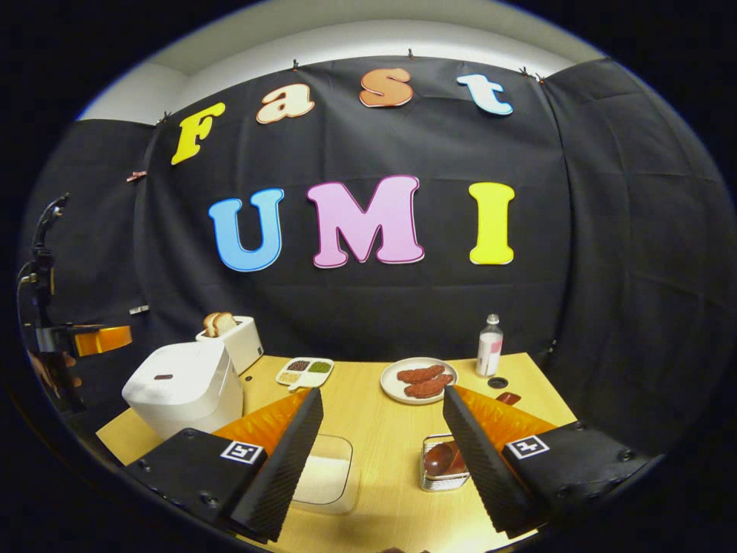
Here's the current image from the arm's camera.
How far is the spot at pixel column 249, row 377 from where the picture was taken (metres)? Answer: 0.656 metres
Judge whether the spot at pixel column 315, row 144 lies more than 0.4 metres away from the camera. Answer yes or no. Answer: Yes
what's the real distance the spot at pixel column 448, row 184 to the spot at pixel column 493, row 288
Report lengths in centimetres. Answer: 42.1 centimetres
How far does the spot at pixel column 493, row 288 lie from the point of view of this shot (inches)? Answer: 30.0 inches
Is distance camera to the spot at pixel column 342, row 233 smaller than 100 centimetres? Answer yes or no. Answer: Yes
